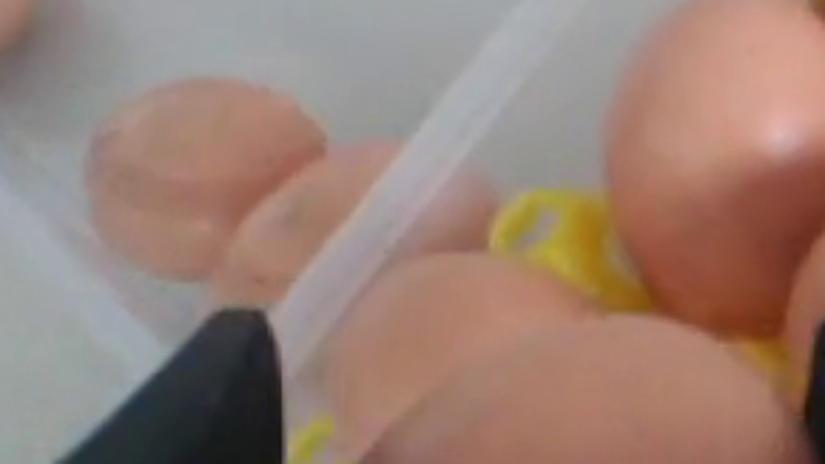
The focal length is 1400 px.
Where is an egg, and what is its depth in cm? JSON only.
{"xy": [746, 138], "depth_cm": 20.2}
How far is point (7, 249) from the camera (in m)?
0.360
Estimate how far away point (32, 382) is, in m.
0.326
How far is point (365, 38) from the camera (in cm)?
35.1
